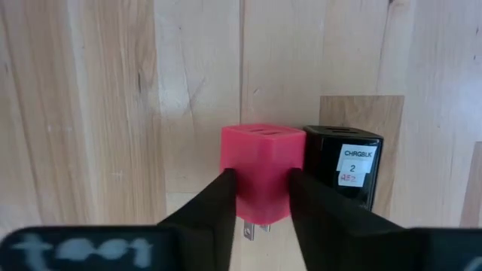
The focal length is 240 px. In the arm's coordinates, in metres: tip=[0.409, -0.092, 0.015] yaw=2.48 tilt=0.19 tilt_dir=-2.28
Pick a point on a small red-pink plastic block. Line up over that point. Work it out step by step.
Small red-pink plastic block: pixel (261, 147)
Going straight down, the gripper lands at: (265, 180)
Gap right in the image: about -0.003 m
Gap up in the image: about 0.018 m
Image right, in the arm's axes = (cos(yaw), sin(yaw)) = (cos(2.48), sin(2.48)) = (-0.789, 0.614)
Image up, in the arm's axes = (-sin(yaw), cos(yaw)) = (-0.614, -0.789)
Move = gap right * image right + gap up * image up = -0.003 * (-0.789, 0.614) + 0.018 * (-0.614, -0.789) = (-0.009, -0.016) m
Target = tip + move = (0.409, -0.092) + (-0.009, -0.016) = (0.400, -0.108) m
Distance to move = sqrt((-0.009)^2 + (-0.016)^2) = 0.018 m
Already lined up (within 0.02 m)? 0.018 < 0.02, so yes
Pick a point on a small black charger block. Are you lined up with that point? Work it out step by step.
Small black charger block: pixel (343, 147)
Going straight down, the gripper lands at: (265, 180)
Gap right in the image: about 0.028 m
Gap up in the image: about 0.018 m
Image right, in the arm's axes = (cos(yaw), sin(yaw)) = (cos(2.48), sin(2.48)) = (-0.789, 0.614)
Image up, in the arm's axes = (-sin(yaw), cos(yaw)) = (-0.614, -0.789)
Move = gap right * image right + gap up * image up = 0.028 * (-0.789, 0.614) + 0.018 * (-0.614, -0.789) = (-0.033, 0.003) m
Target = tip + move = (0.409, -0.092) + (-0.033, 0.003) = (0.376, -0.089) m
Distance to move = sqrt((-0.033)^2 + 0.003^2) = 0.033 m
Lined up (within 0.02 m)? 0.033 >= 0.02, so no
